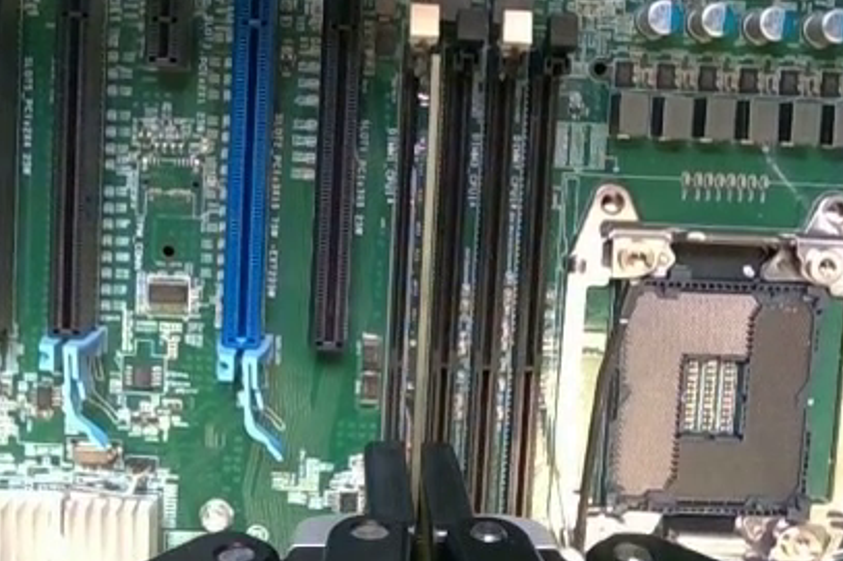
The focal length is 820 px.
the processor socket width, estimated (centimetres) = 5
depth reading for the processor socket (centimetres) = 20
